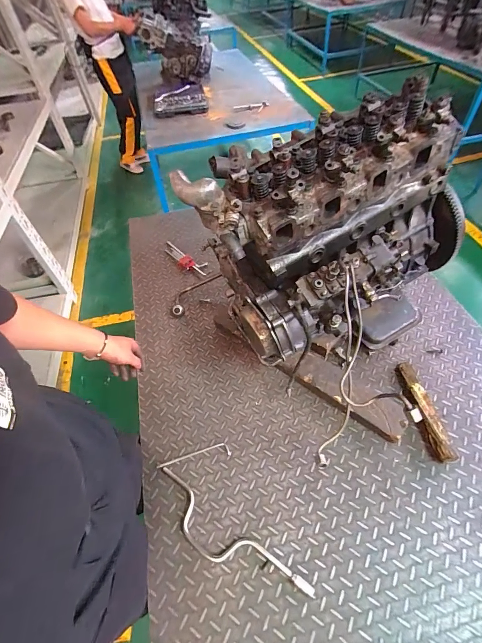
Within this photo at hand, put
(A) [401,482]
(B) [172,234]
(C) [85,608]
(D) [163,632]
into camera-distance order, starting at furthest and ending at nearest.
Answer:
1. (B) [172,234]
2. (A) [401,482]
3. (D) [163,632]
4. (C) [85,608]

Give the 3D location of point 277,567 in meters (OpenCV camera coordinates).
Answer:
(0.076, 0.508, 0.648)

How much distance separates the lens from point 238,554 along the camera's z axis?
0.665m

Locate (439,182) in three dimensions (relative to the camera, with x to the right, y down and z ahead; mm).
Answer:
(442, -309, 698)

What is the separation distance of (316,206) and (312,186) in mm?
36

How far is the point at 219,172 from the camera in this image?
68.4 cm

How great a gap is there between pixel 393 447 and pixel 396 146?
0.681 metres

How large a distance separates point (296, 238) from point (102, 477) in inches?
19.98

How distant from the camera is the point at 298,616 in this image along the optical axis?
60.4 cm

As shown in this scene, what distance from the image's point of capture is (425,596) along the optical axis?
61.1 centimetres

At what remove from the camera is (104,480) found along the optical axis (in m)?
0.421

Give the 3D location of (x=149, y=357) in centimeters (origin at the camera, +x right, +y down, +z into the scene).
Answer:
(-28.6, 11.2, 97.7)

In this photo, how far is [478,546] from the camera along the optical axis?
0.654m

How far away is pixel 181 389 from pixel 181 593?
0.454 metres

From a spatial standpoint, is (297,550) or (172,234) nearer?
(297,550)

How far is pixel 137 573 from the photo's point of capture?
55.5cm

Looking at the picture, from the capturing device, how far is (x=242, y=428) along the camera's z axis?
83.5cm

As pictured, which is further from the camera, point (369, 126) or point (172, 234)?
point (172, 234)

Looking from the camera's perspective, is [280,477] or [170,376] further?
[170,376]

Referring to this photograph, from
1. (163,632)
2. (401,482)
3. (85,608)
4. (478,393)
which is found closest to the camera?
(85,608)

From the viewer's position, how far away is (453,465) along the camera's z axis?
2.453ft

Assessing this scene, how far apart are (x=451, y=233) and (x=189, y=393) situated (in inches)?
32.34

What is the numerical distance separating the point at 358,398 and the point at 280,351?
333 millimetres
